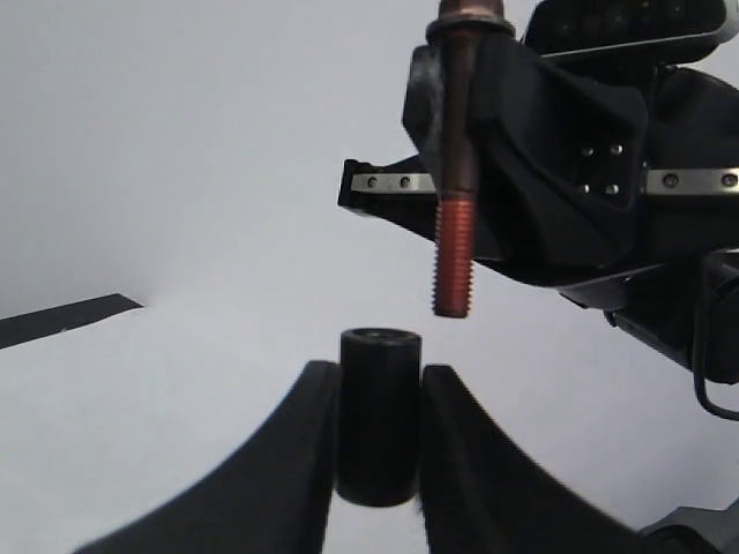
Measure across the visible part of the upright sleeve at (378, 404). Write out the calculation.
True span ≈ 3.4 cm
Edges: (376, 507), (381, 329)
Apparent span = √((381 - 376)² + (507 - 329)²) = 178 px
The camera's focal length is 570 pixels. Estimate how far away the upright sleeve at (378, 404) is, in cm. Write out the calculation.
Distance from the camera = focal length · true span / apparent span = 570 · 3.4 / 178 = 10.9 cm
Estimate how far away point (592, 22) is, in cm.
22.6
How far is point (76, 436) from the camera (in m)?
0.52
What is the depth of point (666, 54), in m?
0.22
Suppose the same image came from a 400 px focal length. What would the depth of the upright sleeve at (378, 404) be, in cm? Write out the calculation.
Distance from the camera = focal length · true span / apparent span = 400 · 3.4 / 178 = 7.6 cm
